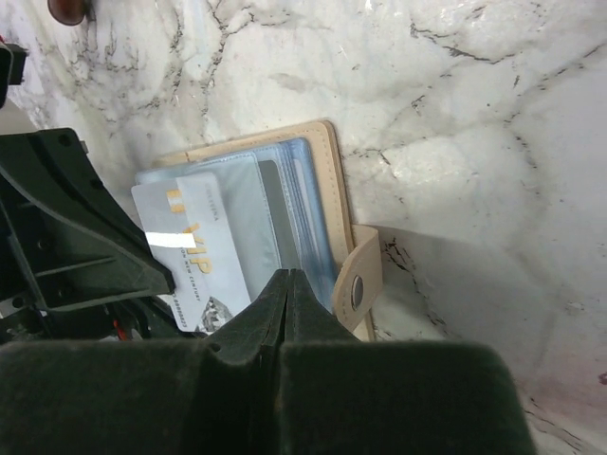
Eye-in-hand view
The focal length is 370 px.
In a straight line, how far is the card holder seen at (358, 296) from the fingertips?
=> 3.1 cm
